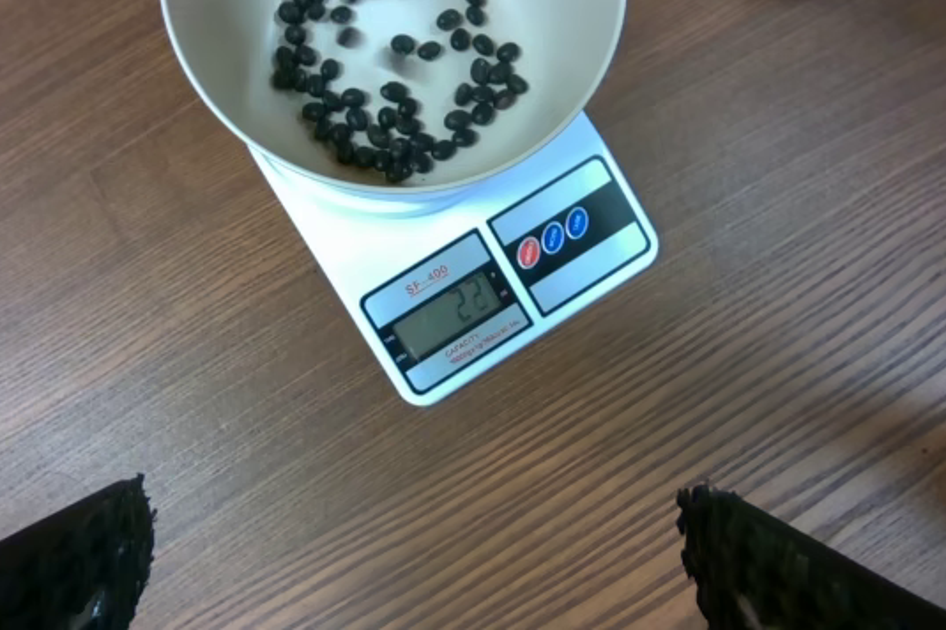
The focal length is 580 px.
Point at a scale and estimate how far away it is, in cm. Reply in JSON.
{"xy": [458, 278], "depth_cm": 27.9}
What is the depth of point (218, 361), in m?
0.290
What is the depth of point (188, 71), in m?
0.194
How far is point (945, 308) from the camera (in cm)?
31.4
